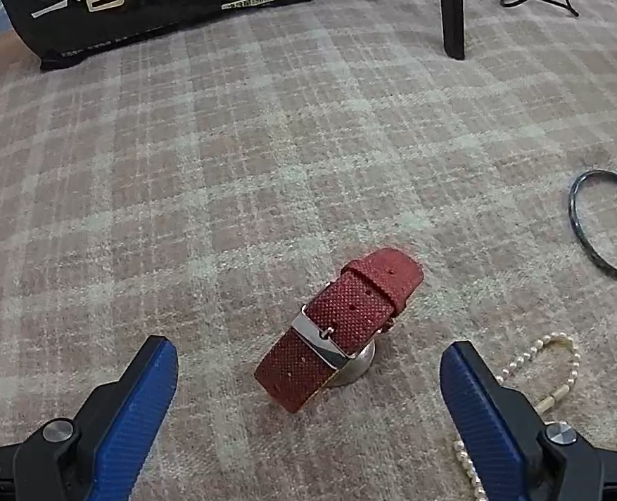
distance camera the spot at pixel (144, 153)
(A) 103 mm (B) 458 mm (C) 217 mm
C
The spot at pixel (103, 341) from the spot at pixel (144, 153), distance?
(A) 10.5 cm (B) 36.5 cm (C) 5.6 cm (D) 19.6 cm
A
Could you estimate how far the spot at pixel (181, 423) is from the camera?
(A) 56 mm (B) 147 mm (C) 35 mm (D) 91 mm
B
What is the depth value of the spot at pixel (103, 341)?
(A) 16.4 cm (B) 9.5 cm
A
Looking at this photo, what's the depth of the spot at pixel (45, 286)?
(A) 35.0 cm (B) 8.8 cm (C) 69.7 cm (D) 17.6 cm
D
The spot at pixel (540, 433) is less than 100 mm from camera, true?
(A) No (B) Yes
B
